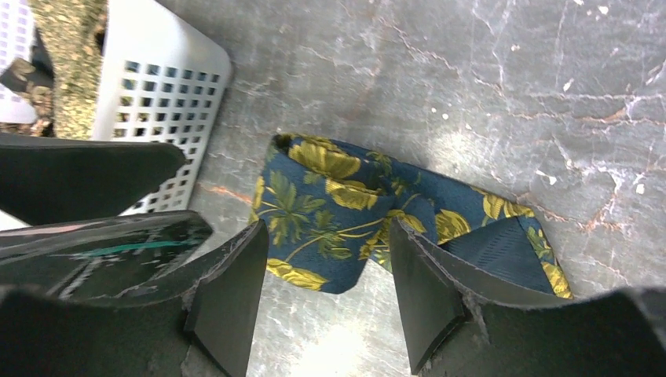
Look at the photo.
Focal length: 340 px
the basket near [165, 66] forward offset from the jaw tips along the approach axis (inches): 4.4
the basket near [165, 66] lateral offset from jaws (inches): 4.0 left
